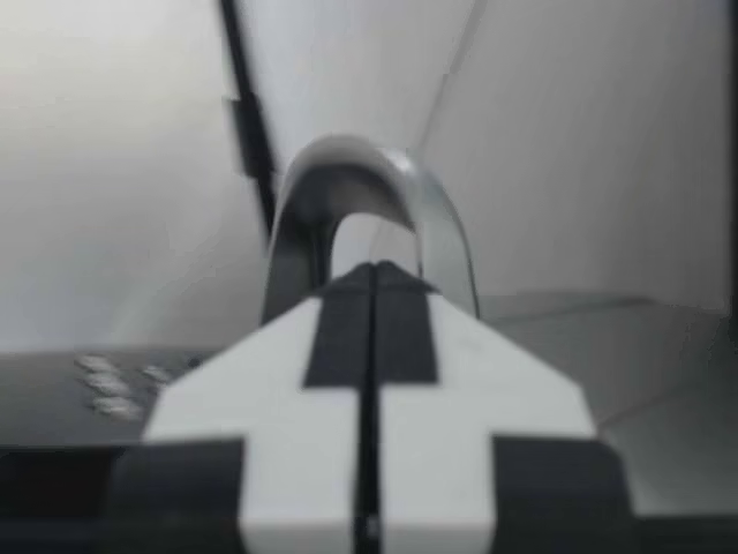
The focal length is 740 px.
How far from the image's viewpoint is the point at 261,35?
630 millimetres

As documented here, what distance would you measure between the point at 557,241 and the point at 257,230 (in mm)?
451

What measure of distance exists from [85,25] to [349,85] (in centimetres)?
30.9

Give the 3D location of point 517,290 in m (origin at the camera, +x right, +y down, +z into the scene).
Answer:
(0.088, 0.002, 0.427)

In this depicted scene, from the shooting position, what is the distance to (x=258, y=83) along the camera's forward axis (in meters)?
0.671

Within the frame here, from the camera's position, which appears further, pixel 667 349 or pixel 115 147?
pixel 115 147

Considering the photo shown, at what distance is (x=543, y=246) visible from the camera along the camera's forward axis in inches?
15.48

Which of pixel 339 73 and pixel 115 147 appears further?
pixel 115 147

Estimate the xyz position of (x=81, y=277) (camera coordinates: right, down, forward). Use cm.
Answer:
(-30.4, -1.1, 78.5)

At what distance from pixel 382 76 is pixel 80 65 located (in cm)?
35.9

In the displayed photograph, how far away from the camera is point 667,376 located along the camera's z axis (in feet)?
0.733

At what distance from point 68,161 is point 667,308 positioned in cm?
62.0

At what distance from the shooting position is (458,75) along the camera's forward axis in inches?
16.16

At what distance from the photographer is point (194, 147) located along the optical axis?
735 mm

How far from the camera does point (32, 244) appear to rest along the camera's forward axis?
76.4 centimetres

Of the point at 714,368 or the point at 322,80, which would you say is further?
the point at 322,80

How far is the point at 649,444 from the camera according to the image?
0.183m
